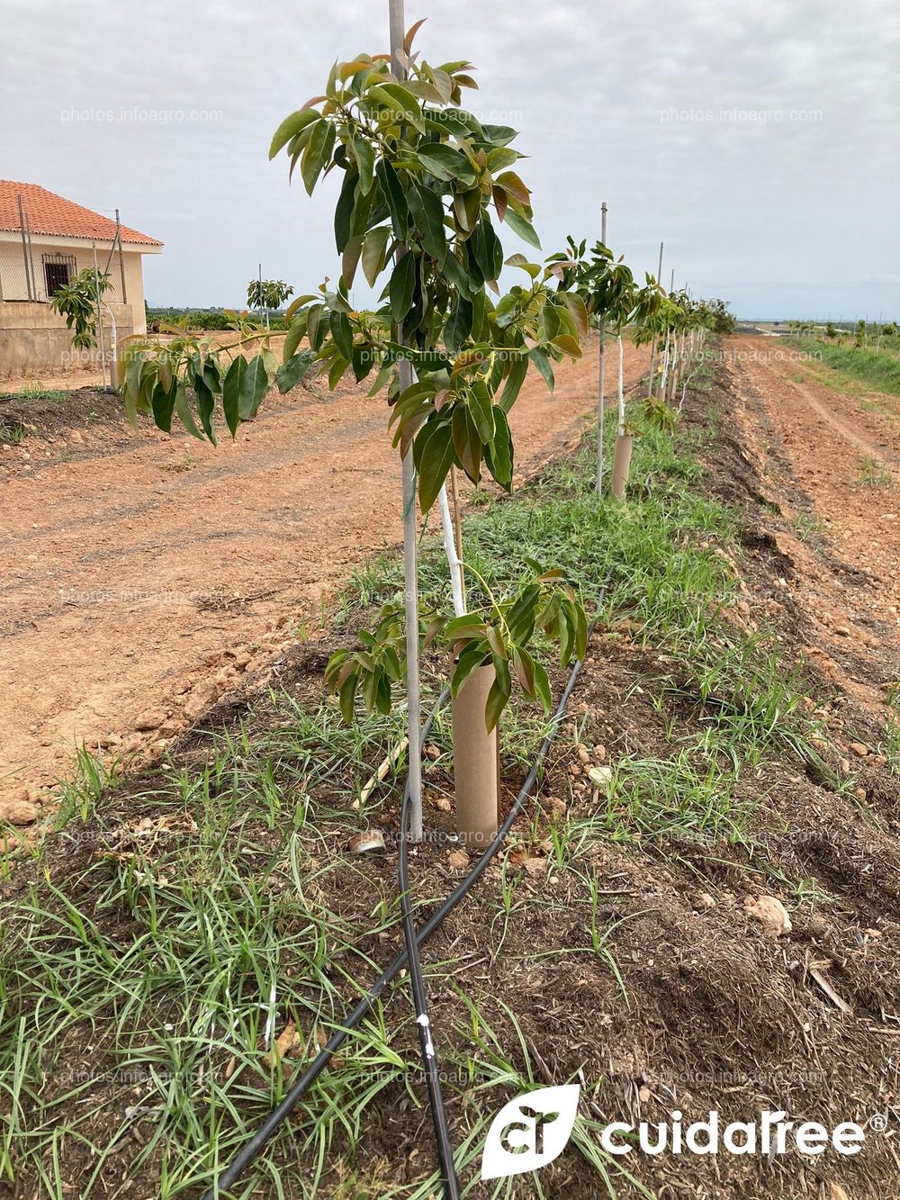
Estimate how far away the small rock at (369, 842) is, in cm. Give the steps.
Edges: (348, 847), (384, 837)
True size ≈ 10.9 cm
Apparent size = √((384 - 348)² + (847 - 837)²) = 37 px
Focal length ≈ 810 px
Depth = focal length × true size / apparent size = 810 × 10.9 / 37 = 238.6 cm
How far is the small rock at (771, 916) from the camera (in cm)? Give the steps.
Edges: (749, 896), (785, 935)
True size ≈ 14.6 cm
Apparent size = √((785 - 749)² + (935 - 896)²) = 53 px
Depth = focal length × true size / apparent size = 810 × 14.6 / 53 = 223.1 cm
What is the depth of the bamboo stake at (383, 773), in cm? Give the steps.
Edges: (407, 738), (354, 809)
True size ≈ 28.6 cm
Apparent size = √((407 - 354)² + (809 - 738)²) = 89 px
Depth = focal length × true size / apparent size = 810 × 28.6 / 89 = 260.3 cm
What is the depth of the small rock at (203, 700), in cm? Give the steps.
Edges: (213, 682), (186, 717)
True size ≈ 19.5 cm
Apparent size = √((213 - 186)² + (717 - 682)²) = 44 px
Depth = focal length × true size / apparent size = 810 × 19.5 / 44 = 359.0 cm
